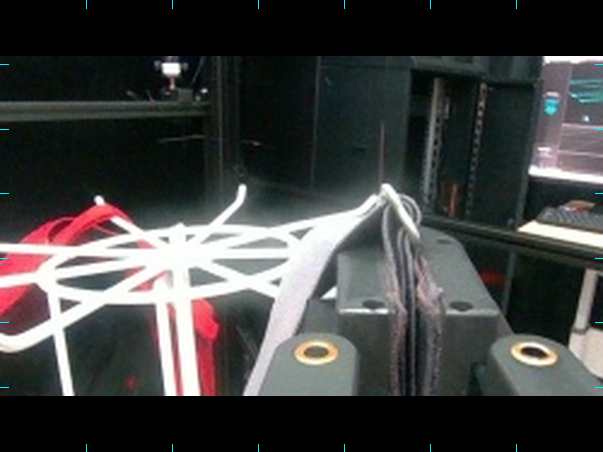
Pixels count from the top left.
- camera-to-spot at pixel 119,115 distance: 1.30m.
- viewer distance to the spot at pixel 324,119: 1.69m.
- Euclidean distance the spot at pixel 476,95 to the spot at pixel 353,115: 0.58m.
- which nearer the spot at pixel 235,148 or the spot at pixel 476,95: The spot at pixel 235,148.
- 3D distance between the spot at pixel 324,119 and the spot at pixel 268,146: 0.27m.
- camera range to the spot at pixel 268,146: 1.51m.
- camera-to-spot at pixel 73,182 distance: 1.30m.
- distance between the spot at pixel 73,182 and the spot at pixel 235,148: 0.45m.
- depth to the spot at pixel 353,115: 1.61m.
